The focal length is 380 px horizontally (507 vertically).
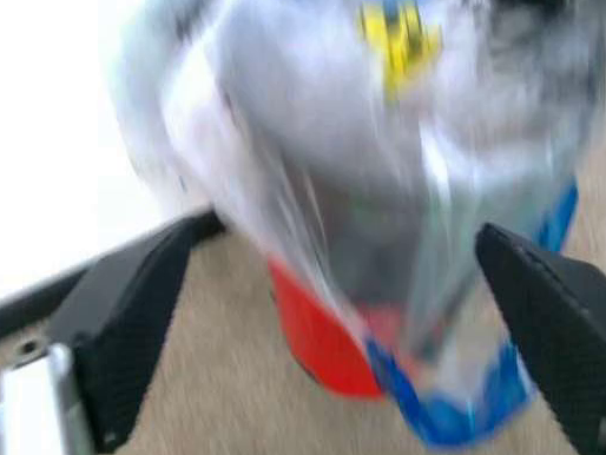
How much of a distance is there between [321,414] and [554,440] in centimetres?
29.1

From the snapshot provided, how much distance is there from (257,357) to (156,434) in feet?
0.48

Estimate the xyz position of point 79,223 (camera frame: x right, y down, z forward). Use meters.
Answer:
(-0.302, -0.004, 0.518)

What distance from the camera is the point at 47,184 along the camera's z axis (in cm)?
46.8

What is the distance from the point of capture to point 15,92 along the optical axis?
1.319 ft

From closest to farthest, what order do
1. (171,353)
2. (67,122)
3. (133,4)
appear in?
(133,4) → (67,122) → (171,353)

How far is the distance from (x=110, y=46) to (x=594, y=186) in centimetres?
80.6

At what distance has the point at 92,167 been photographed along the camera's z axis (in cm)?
48.7

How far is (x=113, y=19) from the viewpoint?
0.34m

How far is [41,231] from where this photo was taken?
1.631ft

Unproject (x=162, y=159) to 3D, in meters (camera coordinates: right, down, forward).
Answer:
(-0.146, -0.053, 0.401)

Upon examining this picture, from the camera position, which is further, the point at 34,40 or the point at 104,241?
the point at 104,241

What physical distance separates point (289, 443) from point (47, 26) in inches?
17.23

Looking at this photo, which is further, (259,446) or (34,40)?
(259,446)

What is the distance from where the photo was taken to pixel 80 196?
19.63 inches

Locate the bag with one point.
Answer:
(401, 126)

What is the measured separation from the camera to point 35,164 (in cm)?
44.9

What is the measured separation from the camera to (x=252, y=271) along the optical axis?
0.61 meters
